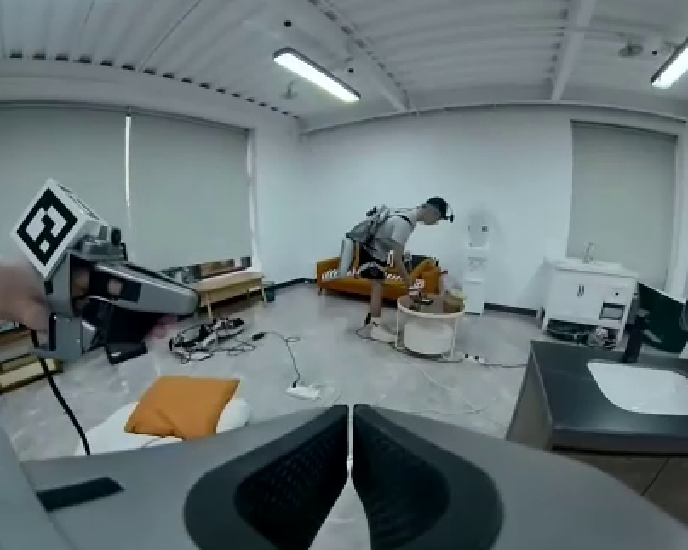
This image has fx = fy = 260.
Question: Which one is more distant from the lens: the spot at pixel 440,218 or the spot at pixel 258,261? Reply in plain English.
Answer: Looking at the spot at pixel 440,218 and the spot at pixel 258,261, the one further back is the spot at pixel 258,261.

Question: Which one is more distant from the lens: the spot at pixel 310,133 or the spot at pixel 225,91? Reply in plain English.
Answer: Looking at the spot at pixel 310,133 and the spot at pixel 225,91, the one further back is the spot at pixel 310,133.

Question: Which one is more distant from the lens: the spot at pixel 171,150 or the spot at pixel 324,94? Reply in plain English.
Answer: Looking at the spot at pixel 171,150 and the spot at pixel 324,94, the one further back is the spot at pixel 324,94.

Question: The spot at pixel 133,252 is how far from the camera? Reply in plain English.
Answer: The distance between the camera and the spot at pixel 133,252 comes out to 250 centimetres.

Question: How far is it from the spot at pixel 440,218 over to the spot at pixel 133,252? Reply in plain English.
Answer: The 3D distance between the spot at pixel 440,218 and the spot at pixel 133,252 comes to 323 centimetres.

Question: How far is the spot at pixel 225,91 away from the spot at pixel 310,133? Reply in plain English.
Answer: The direct distance between the spot at pixel 225,91 and the spot at pixel 310,133 works out to 170 centimetres.

